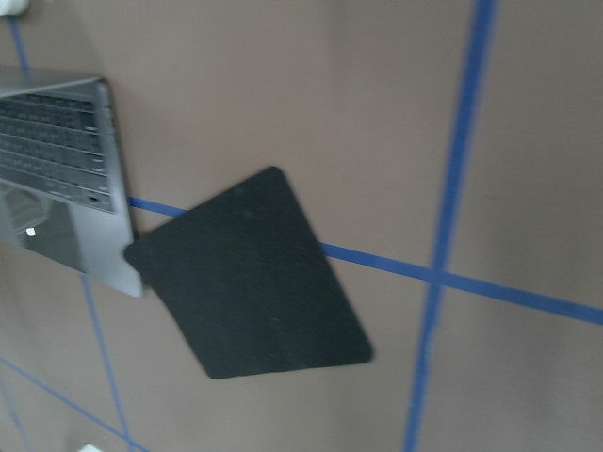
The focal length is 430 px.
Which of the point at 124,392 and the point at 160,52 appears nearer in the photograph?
the point at 160,52

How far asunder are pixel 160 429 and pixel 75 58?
1.468ft

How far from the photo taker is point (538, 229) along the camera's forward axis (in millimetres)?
222

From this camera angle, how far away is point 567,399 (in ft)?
0.83

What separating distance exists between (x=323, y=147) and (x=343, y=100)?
3.2 cm

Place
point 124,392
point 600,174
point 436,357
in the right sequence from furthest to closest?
point 124,392
point 436,357
point 600,174

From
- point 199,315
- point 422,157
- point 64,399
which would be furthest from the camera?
point 64,399

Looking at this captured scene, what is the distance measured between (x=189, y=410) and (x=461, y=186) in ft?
1.34

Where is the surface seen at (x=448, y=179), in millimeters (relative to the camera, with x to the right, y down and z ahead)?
(79, -24, 235)

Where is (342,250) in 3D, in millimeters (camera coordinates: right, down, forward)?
(27, 17, 293)

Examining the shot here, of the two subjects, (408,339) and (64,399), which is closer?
(408,339)

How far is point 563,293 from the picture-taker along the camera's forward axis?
22.9 cm

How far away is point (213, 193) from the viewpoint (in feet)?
1.10

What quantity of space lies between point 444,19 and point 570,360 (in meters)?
0.20

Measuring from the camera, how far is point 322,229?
11.60 inches

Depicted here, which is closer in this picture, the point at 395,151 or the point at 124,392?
the point at 395,151

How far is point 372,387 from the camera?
1.086ft

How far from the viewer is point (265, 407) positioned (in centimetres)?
41.5

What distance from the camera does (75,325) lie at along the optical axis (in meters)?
0.56

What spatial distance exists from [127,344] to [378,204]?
1.257ft

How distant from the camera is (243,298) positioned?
1.202 ft

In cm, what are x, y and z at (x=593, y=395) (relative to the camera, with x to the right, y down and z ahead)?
(16.5, 9.7, 24.4)

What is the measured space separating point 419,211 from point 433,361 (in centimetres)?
10.8
